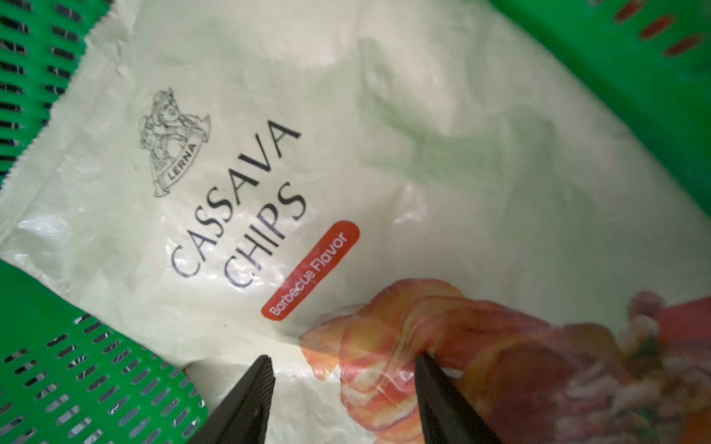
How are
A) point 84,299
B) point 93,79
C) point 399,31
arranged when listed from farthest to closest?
point 84,299
point 93,79
point 399,31

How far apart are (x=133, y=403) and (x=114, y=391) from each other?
0.012m

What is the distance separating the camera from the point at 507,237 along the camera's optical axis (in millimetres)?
77

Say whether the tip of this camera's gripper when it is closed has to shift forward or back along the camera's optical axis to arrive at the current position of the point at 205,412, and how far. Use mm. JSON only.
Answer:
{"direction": "forward", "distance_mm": 63}

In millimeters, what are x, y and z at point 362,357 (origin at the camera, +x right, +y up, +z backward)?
(6, -43, -87)

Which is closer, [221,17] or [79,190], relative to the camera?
[221,17]

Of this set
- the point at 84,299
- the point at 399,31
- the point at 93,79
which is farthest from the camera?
the point at 84,299

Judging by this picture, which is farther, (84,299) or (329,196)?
(84,299)

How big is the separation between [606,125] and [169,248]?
14.6 cm

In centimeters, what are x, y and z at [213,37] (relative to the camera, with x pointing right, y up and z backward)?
(-4.3, 5.7, -8.1)

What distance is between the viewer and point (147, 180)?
0.091 m

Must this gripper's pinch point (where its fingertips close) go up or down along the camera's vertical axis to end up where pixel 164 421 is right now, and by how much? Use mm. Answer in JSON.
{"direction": "down", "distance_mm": 58}

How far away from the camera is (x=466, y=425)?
0.061 metres

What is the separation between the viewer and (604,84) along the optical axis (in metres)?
0.070

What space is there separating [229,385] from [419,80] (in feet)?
0.507

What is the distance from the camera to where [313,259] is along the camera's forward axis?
0.085 m

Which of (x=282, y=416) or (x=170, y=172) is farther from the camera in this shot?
(x=282, y=416)

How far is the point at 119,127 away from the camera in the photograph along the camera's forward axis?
9.4 centimetres

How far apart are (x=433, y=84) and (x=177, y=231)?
0.098m

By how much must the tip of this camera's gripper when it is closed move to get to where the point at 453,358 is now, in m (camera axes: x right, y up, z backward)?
(0.035, 0.010, 0.013)

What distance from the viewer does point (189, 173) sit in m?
0.086

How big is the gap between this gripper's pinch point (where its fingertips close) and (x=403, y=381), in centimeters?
2.1

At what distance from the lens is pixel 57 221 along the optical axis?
0.347 feet

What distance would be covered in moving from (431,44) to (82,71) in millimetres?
126

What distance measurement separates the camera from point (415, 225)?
0.080 meters

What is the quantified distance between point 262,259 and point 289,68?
2.30 inches

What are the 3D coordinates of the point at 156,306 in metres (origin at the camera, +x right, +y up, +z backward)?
(-0.082, -0.033, -0.108)
